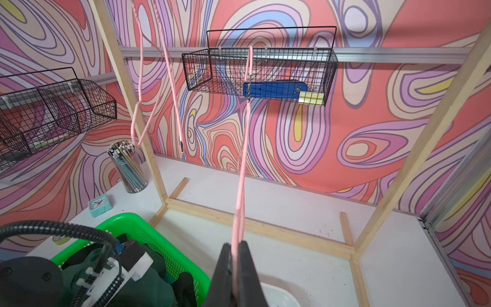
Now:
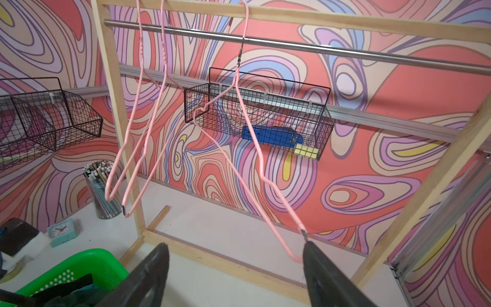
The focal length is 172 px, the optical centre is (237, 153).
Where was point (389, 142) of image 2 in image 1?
[411, 80]
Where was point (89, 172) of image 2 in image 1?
[112, 151]
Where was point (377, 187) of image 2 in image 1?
[399, 133]
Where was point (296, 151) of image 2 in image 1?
[300, 100]
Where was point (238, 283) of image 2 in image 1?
[256, 238]
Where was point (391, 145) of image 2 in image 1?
[414, 82]
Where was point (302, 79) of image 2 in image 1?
[305, 24]
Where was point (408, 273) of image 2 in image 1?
[438, 223]
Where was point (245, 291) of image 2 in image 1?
[262, 244]
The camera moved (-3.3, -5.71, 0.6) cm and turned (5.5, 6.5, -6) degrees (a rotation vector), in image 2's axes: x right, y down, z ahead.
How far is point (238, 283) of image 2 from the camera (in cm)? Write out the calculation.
In image 1: (256, 238)
Lens distortion: small, but non-square pixels can throw off triangulation
Depth by eye ≈ 49.8 cm
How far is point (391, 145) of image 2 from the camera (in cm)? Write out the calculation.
In image 1: (414, 82)
Lens distortion: small, but non-square pixels can throw off triangulation
Depth by eye ≈ 50.2 cm
